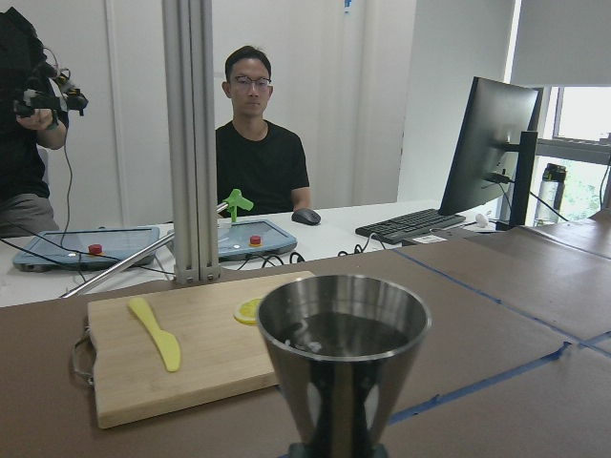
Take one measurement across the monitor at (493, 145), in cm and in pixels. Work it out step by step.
True size ≈ 31.9 cm
Edges: (484, 204), (504, 83)
Size in the image = √((504 - 484)² + (204 - 83)²) = 123 px
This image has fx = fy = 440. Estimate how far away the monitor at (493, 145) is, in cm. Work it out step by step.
Depth = focal length × true size / size in the image = 440 × 31.9 / 123 = 114.1 cm
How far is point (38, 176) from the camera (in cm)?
141.7
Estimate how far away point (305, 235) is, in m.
1.305
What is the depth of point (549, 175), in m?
1.337
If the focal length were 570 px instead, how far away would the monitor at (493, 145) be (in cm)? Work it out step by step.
Depth = focal length × true size / size in the image = 570 × 31.9 / 123 = 147.8 cm
